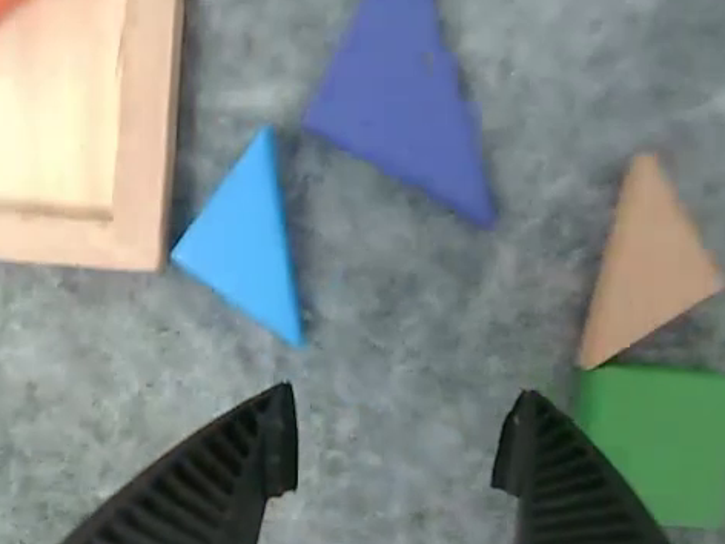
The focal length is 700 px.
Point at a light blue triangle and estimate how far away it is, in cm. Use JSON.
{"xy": [234, 251], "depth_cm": 14.4}
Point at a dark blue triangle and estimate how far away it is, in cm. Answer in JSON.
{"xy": [387, 105], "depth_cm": 14.2}
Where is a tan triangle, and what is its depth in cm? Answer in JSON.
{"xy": [658, 268], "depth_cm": 14.9}
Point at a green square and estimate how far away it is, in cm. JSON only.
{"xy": [664, 424], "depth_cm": 15.2}
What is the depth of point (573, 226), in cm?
15.3
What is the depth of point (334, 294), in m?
0.154
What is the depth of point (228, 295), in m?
0.146
